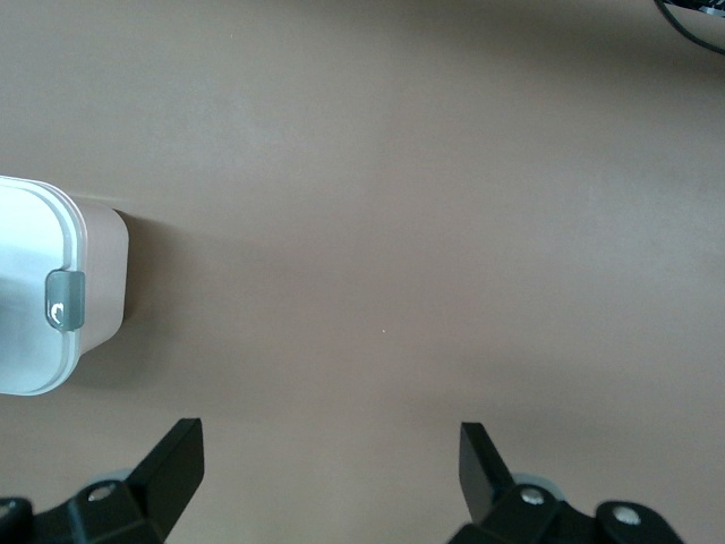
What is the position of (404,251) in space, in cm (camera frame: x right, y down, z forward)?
(5.4, -3.1, 60.4)

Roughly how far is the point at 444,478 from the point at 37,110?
2.538ft

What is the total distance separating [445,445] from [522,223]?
1.094 ft

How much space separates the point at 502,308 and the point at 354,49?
0.403m

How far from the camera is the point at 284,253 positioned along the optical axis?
61.0 centimetres

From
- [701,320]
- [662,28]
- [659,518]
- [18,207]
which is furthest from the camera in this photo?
[701,320]

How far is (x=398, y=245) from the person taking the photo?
60.4 cm

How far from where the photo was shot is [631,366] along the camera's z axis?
2.004 feet

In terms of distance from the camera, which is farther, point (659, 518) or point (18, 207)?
point (18, 207)

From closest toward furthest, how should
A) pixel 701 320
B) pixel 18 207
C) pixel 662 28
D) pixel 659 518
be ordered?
pixel 659 518
pixel 18 207
pixel 662 28
pixel 701 320

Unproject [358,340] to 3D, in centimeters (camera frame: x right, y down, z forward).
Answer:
(-1.0, 9.4, 61.9)

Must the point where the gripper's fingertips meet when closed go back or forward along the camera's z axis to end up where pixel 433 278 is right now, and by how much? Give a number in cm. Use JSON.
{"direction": "forward", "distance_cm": 44.3}

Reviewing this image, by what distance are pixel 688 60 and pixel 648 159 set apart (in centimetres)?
13.2

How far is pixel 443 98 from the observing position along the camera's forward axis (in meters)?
0.580

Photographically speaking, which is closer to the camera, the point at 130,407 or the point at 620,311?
the point at 620,311

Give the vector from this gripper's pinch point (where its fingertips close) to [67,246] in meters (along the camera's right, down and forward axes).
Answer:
(-0.309, -0.089, 0.302)

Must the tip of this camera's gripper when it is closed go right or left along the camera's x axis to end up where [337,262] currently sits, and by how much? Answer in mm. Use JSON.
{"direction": "left", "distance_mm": 28}

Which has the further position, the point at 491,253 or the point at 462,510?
the point at 462,510

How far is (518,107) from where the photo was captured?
579 millimetres

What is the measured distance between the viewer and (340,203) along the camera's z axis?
1.968ft

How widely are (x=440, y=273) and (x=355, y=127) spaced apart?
0.229 meters

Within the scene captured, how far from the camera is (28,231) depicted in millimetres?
463

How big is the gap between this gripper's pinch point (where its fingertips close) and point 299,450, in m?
0.523

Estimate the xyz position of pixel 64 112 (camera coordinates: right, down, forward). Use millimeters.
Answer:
(-415, -222, 598)

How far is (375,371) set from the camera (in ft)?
2.045

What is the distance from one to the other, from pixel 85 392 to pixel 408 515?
51.0 cm

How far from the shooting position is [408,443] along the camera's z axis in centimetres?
63.3
